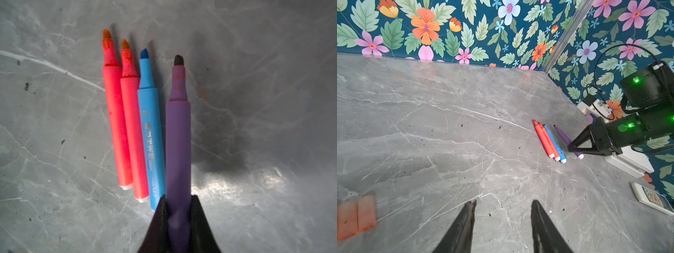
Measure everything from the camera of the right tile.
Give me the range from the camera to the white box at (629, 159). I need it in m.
About 0.456 metres

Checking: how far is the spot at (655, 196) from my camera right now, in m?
About 0.445 metres

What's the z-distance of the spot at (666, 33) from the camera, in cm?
About 46.8 centimetres

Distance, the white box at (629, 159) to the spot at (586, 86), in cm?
About 34.7 centimetres

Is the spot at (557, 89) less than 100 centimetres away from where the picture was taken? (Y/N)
Y

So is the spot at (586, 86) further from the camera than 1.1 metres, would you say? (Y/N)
N

